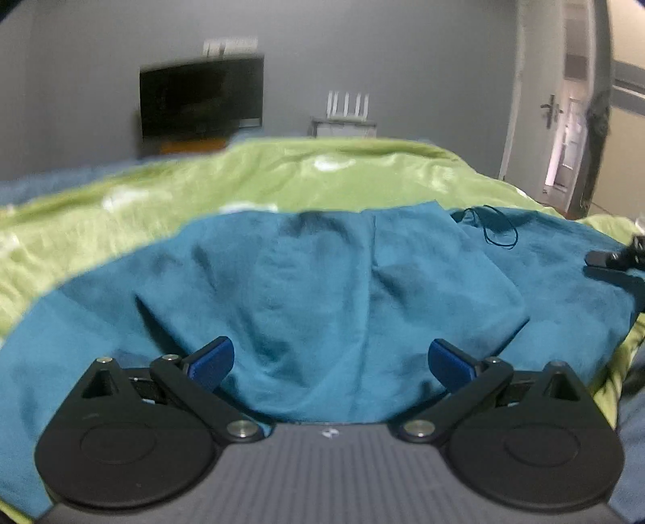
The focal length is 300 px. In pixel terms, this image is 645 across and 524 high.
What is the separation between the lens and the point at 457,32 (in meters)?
1.641

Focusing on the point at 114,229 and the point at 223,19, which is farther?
the point at 223,19

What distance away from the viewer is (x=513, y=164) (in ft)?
7.151

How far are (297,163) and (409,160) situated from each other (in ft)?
1.009

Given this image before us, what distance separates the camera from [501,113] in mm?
2040

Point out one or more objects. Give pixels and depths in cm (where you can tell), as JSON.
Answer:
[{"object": "teal garment", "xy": [323, 282]}, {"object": "green quilt", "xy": [282, 173], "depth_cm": 64.0}]

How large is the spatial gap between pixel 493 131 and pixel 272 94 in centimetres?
181.3

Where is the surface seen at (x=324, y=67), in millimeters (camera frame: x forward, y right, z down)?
(1668, -24, -1314)

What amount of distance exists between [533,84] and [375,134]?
145.6 cm

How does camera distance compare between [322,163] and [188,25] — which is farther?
[188,25]

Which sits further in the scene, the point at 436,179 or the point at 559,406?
the point at 436,179

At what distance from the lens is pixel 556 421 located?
0.169ft

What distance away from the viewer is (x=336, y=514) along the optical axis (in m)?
0.039

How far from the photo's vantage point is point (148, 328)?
0.217m

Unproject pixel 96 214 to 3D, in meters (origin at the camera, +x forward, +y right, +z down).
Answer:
(0.446, -0.442, -0.103)

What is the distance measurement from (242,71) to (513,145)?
2.238m

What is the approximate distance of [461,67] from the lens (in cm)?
179.1

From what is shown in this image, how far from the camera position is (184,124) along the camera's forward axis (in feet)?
5.089
